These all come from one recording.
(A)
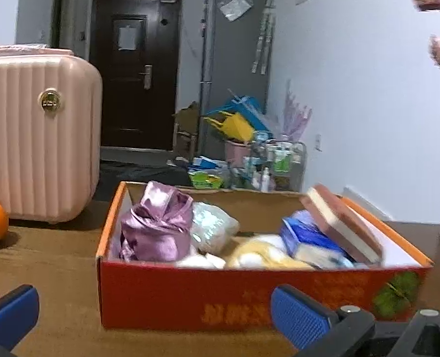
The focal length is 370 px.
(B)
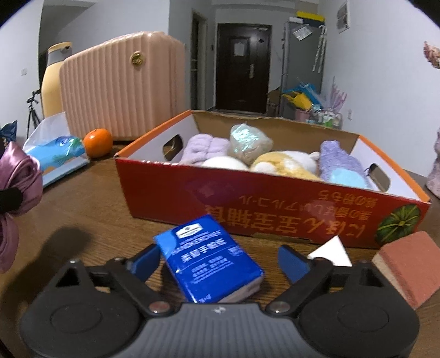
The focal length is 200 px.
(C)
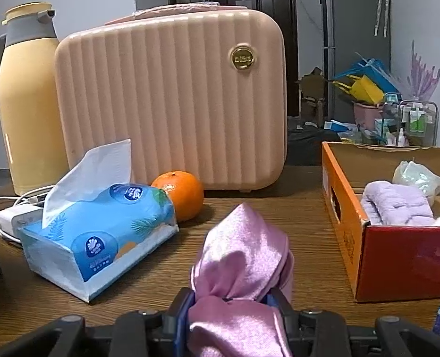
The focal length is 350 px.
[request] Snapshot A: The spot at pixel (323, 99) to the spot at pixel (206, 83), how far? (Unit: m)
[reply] About 1.318 meters, straight-line.
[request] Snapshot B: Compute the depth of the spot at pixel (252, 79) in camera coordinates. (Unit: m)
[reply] It's about 3.900 meters away.
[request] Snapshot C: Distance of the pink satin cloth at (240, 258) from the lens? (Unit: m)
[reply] Around 0.142 meters.
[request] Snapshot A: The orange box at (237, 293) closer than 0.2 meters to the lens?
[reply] Nope.
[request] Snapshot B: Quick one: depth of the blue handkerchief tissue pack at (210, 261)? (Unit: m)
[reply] About 0.121 meters from the camera.
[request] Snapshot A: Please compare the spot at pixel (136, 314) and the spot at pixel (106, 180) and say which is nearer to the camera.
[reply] The spot at pixel (136, 314) is closer.
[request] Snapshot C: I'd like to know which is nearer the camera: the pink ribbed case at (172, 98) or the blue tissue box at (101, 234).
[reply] The closer one is the blue tissue box.
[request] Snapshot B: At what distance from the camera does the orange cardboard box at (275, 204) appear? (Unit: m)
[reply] Around 0.162 meters.
